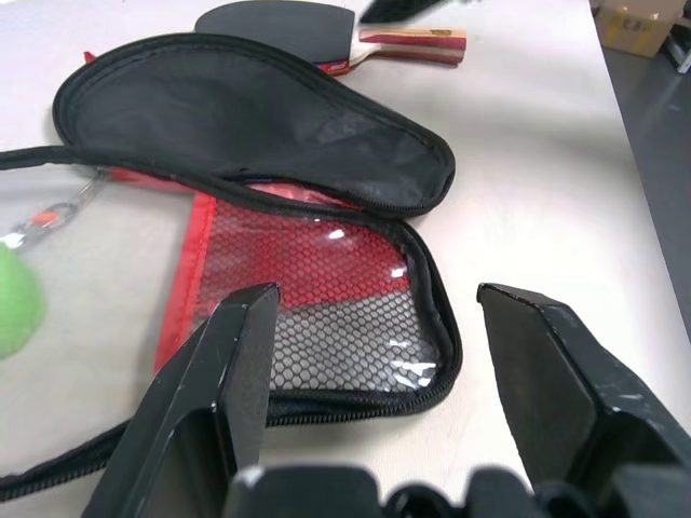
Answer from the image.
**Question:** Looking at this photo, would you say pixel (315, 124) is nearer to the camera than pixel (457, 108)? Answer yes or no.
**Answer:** Yes.

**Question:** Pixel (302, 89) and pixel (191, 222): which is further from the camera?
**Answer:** Pixel (302, 89).

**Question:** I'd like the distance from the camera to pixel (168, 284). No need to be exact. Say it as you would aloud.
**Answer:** Eight inches.

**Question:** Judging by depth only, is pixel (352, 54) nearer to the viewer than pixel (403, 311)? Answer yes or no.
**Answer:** No.

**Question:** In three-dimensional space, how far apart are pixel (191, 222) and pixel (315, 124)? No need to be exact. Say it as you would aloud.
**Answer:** Five inches.

